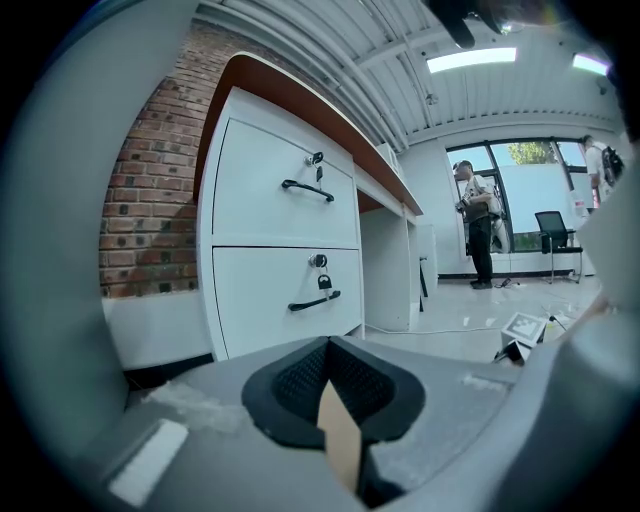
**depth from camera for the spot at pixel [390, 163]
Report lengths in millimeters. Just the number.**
1564

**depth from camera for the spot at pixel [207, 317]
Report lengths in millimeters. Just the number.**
135

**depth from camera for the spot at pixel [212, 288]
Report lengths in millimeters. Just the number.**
142

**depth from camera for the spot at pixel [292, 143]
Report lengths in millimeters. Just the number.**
225

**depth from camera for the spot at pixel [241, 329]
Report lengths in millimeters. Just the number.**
162

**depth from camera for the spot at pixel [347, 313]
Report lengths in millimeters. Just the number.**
321

